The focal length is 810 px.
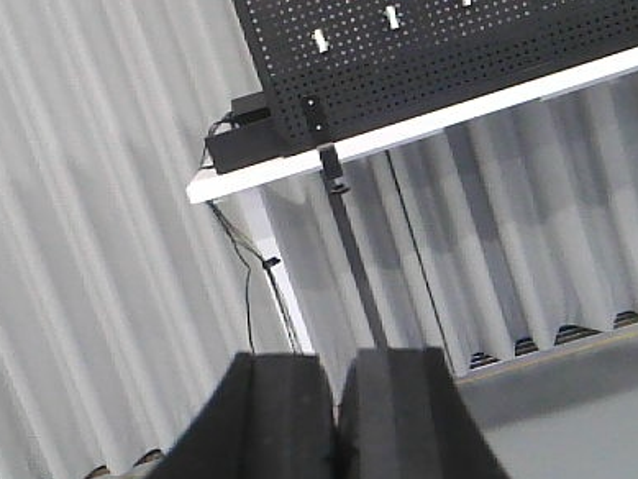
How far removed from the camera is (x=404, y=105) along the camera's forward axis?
137.8 centimetres

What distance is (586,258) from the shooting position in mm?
2136

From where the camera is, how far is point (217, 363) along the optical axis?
224.6cm

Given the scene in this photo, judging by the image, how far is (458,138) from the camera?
6.818 feet

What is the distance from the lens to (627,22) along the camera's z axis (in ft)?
4.40

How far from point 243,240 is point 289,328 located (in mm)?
517

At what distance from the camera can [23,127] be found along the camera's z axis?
214.0 cm

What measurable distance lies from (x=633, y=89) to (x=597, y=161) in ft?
0.67

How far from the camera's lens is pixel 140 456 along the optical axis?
2.35 metres

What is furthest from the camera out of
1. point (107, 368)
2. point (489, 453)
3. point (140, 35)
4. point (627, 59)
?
point (107, 368)

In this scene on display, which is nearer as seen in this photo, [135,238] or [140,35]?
[140,35]

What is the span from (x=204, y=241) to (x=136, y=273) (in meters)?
0.21

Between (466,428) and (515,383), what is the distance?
214.1cm

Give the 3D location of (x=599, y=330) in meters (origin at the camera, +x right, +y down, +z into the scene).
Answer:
(0.760, 0.246, 2.196)

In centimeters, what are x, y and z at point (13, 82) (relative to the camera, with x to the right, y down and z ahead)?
(-77.9, -40.2, 208.1)

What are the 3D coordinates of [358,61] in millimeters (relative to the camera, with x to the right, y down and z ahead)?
(68, -302, 1358)

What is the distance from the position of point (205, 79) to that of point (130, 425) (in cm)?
100.5

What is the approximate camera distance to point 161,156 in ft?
7.04

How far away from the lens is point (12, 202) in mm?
2139

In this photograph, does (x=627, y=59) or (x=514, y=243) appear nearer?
(x=627, y=59)

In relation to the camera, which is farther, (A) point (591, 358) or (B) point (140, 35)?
(A) point (591, 358)

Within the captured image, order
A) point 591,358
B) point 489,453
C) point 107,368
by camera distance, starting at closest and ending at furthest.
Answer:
point 489,453
point 591,358
point 107,368

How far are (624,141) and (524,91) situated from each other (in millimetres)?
858
